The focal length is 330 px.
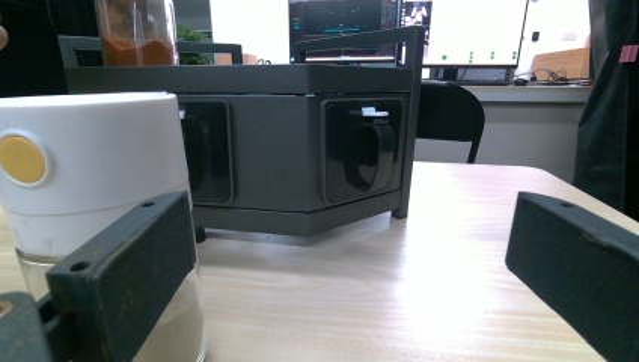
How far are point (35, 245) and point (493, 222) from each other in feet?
0.952

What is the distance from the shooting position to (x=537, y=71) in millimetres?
1745

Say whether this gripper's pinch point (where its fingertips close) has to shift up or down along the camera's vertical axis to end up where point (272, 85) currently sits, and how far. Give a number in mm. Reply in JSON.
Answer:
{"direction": "up", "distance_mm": 63}

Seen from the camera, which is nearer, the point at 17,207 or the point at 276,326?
the point at 17,207

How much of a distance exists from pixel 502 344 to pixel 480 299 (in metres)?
0.033

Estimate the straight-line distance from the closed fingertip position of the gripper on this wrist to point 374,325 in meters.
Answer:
0.072

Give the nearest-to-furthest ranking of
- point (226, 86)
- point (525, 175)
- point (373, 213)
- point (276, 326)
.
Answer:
point (276, 326) < point (226, 86) < point (373, 213) < point (525, 175)

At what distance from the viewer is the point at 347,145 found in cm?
20.9

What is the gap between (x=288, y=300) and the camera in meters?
0.168

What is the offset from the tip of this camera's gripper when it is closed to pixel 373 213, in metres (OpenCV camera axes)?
(0.032, 0.018, 0.133)

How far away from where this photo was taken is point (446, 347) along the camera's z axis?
13.6 cm

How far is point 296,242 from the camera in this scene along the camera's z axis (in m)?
0.238

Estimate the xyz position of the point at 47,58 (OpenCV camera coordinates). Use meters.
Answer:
(-1.134, -0.513, 1.360)

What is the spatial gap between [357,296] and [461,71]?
192.3 cm

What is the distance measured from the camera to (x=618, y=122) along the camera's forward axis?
3.678 ft

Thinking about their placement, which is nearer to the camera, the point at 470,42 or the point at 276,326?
the point at 276,326

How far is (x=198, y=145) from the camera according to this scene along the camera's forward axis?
0.210 meters

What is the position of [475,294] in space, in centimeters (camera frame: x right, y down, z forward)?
(8.3, 6.0, 17.3)

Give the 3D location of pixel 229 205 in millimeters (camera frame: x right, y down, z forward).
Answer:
(-60, 17, 222)

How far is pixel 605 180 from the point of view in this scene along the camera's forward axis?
3.784 feet

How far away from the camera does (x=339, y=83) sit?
20.0 centimetres

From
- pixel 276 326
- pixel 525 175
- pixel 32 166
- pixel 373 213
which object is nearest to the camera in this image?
pixel 32 166

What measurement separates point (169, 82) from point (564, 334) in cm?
25.0

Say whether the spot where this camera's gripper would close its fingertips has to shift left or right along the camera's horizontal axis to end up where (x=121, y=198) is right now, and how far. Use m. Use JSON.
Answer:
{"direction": "left", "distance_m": 0.059}

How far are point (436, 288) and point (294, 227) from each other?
0.091m

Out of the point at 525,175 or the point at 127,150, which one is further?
the point at 525,175

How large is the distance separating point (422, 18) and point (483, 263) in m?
1.825
